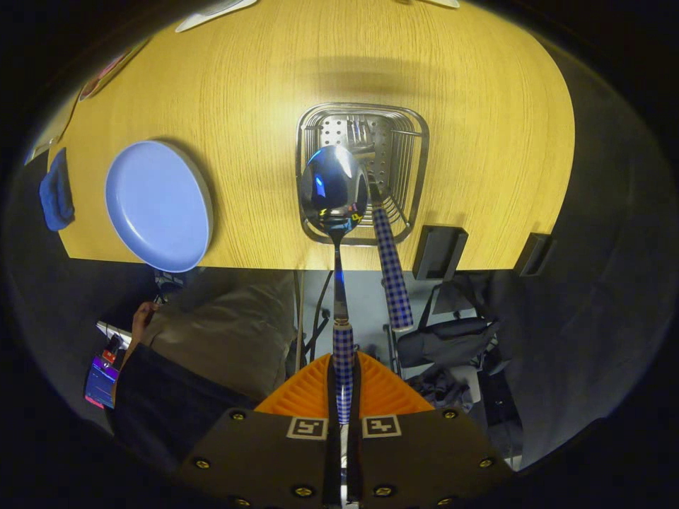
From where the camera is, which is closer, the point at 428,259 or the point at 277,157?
the point at 277,157

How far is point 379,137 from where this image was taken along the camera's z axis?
0.205 m

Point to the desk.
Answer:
[256,85]

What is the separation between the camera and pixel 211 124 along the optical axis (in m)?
0.191

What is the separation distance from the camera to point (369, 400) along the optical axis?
0.081m

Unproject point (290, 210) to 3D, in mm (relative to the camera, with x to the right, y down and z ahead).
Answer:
(-57, -59, 261)

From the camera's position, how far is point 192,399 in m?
0.204

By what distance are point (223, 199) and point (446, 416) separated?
0.304m

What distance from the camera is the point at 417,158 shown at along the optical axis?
0.714 feet

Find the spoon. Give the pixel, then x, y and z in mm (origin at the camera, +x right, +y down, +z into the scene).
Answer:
[333, 185], at (-4, -53, 149)

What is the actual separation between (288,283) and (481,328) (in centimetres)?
81.7

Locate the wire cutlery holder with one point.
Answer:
(408,152)

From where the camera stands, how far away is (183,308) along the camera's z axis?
387 mm

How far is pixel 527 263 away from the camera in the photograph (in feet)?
0.909

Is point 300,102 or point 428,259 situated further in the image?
point 428,259

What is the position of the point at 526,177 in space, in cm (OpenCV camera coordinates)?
(24.0, -11.8, 21.1)

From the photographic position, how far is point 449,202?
24.7 centimetres

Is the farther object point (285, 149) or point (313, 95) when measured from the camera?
point (285, 149)

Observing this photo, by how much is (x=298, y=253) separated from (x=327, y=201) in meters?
0.158

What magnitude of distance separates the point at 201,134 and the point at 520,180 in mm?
393
